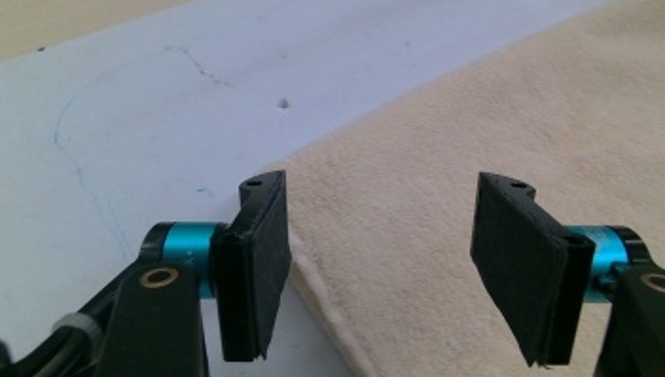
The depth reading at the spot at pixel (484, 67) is 22.7 cm.
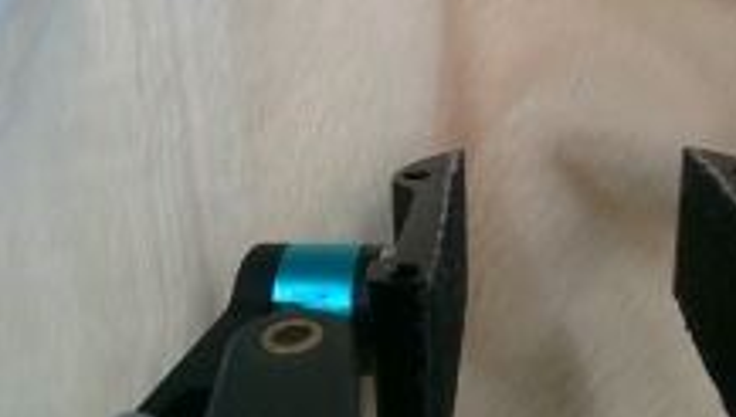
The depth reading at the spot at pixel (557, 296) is 11.3 cm.
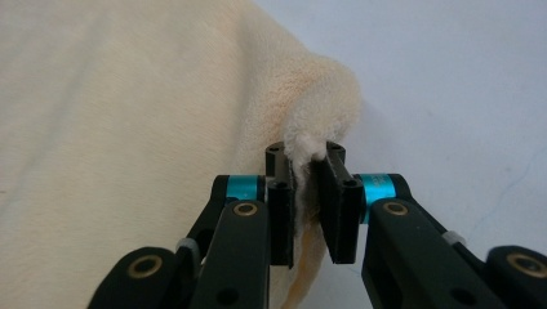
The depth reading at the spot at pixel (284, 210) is 7.9 cm.
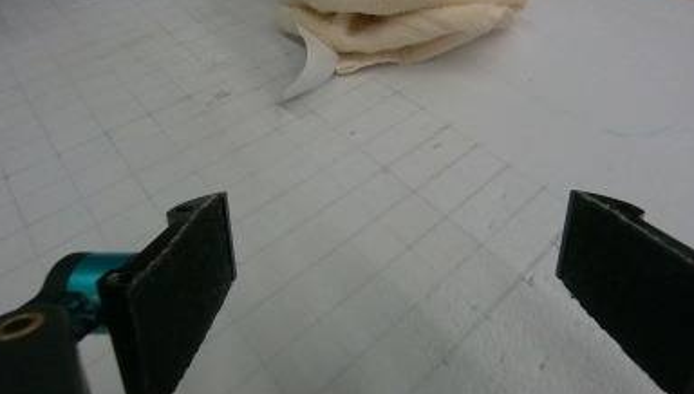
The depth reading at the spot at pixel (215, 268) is 9.4 cm.
